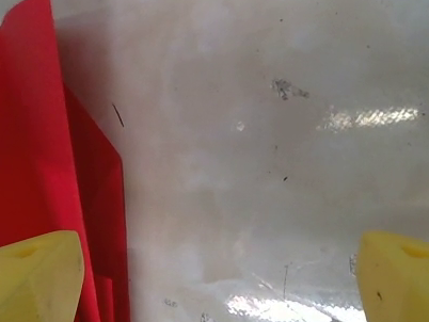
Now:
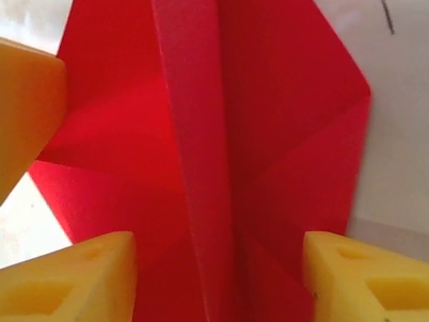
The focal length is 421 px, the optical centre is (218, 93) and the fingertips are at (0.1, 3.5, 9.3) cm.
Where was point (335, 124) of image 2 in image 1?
[105, 185]
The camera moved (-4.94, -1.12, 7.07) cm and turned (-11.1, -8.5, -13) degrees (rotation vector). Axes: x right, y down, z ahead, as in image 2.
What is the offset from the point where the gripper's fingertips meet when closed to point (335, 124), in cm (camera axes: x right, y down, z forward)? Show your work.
In image 1: (105, 185)
Lens distortion: small
Without the rotation = (105, 185) rotated by (11.1, 8.5, 13) degrees = (163, 82)
Parallax in x = 163 - 335 = -172 px
Pixels from centre = 163 - 218 = -55 px
Depth = (focal length × move right - pixels from centre × move ahead) / parallax = (421 × (-4.94) - (-55) × 7.07) / (-172) = (-2079.74 - (-388.85)) / (-172) = -1690.89 / (-172) = 9.8 cm
Right of the camera = (x - centre x) × depth / focal length = (335 - 218) × 9.8 / 421 = 2.7 cm
Down from the camera = (y - centre y) × depth / focal length = (124 - 93) × 9.8 / 421 = 0.7 cm
From the fingertips = (right, down, depth) - fingertips = (2.7, 0.7, 9.8) - (0.1, 3.5, 9.3) = (2.6, -2.8, 0.5) cm
Between the fingers? no
